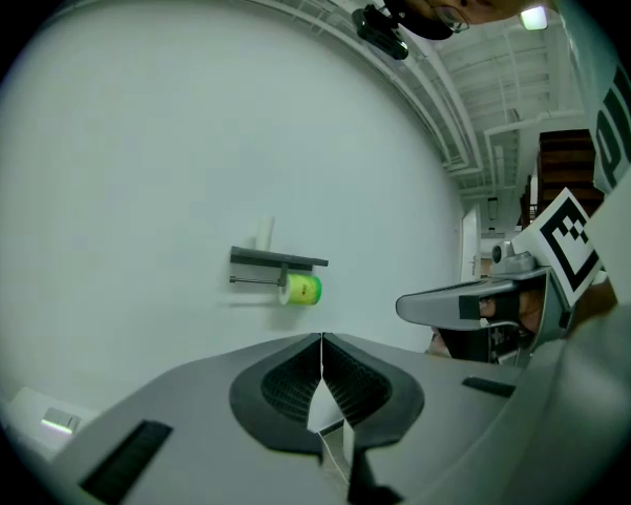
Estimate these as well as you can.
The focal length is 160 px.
- camera range to point (438, 258) (m): 1.378
- point (302, 114) z distance from camera (m): 0.534
- measured depth of point (333, 266) (m): 0.631
